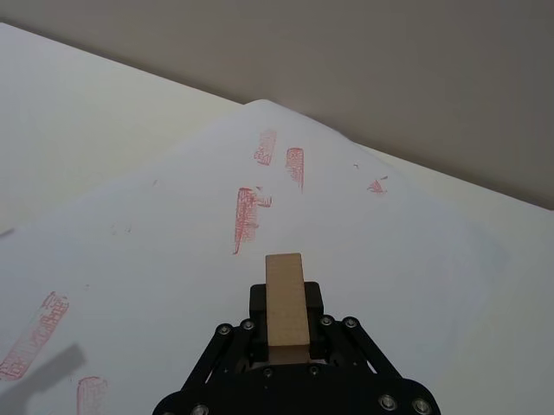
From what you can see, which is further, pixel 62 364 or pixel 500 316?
pixel 500 316

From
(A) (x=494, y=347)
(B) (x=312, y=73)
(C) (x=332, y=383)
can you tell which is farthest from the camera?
(B) (x=312, y=73)

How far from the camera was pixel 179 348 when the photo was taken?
179mm

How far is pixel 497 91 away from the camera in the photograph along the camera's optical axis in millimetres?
240

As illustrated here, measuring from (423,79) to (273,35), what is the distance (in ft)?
0.399

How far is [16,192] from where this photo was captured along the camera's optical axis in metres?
0.229

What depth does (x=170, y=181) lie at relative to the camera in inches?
9.79

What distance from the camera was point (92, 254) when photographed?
20.7 cm

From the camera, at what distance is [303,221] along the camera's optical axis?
240mm

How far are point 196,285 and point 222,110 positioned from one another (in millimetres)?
168

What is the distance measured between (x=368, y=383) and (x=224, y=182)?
179 mm

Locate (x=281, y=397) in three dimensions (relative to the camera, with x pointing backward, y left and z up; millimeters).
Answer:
(-101, -1, -57)

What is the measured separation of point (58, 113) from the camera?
0.276 meters

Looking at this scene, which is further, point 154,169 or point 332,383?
point 154,169

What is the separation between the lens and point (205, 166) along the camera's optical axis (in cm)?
26.2

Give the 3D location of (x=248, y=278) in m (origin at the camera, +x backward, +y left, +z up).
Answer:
(-0.210, 0.019, -0.044)

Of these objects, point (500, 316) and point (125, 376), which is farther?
point (500, 316)

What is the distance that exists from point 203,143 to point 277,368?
205 mm

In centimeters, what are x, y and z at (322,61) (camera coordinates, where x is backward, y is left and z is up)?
(-27.2, -3.5, 11.7)

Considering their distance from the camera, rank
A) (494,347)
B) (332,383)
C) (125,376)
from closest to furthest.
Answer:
(332,383) < (125,376) < (494,347)

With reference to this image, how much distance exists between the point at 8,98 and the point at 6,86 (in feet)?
0.057

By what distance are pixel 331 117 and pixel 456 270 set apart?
16.0cm

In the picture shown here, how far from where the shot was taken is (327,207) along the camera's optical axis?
0.816ft
